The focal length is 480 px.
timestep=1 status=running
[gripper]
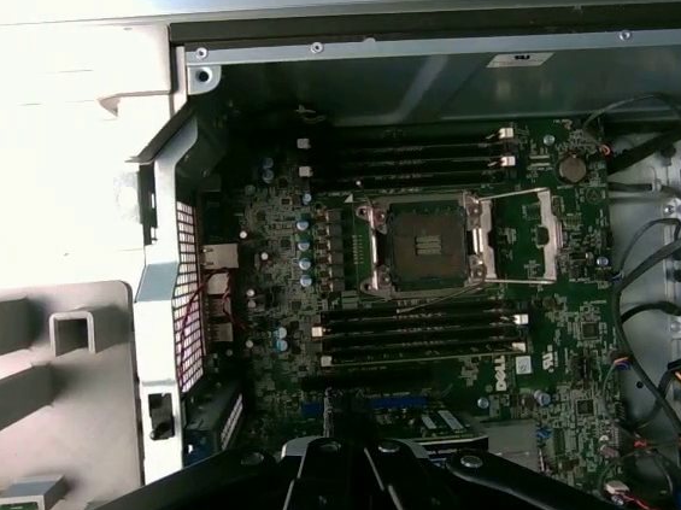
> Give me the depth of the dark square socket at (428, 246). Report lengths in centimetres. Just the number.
36.0
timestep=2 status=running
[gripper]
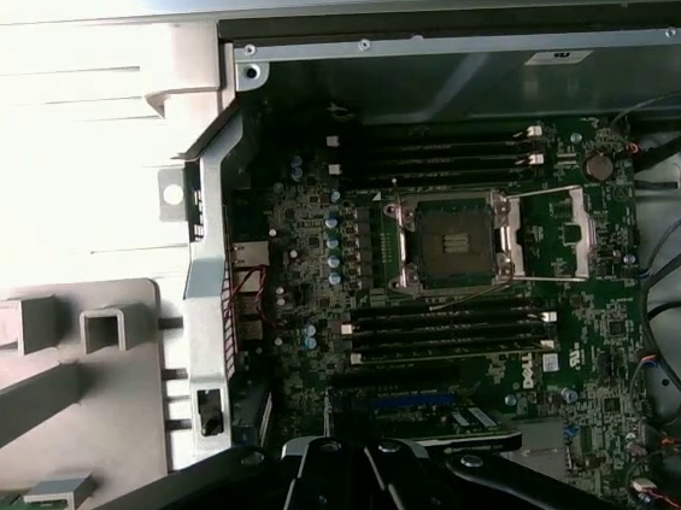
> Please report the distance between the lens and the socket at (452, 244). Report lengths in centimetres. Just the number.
36.1
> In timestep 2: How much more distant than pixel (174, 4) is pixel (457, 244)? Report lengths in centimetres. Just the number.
16.6
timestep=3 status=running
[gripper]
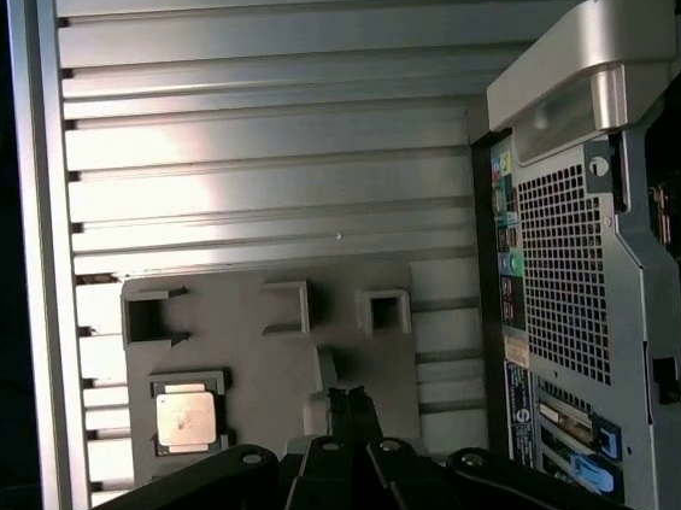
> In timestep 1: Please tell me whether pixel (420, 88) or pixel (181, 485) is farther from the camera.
pixel (420, 88)
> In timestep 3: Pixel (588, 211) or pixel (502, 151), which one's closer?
pixel (588, 211)
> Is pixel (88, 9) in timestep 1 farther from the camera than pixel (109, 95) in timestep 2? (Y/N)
N.
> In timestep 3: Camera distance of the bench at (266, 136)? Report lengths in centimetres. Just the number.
36.5
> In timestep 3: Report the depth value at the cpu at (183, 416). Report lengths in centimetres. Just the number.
34.0
